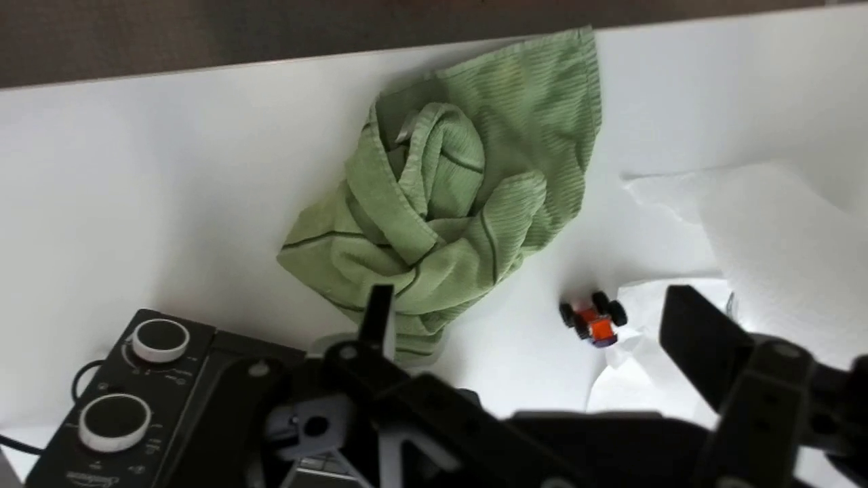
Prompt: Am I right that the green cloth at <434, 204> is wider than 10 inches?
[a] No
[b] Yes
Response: a

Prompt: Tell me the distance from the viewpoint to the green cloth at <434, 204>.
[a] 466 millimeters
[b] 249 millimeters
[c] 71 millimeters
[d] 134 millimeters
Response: a

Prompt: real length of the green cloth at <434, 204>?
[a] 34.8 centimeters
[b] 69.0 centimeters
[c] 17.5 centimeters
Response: a

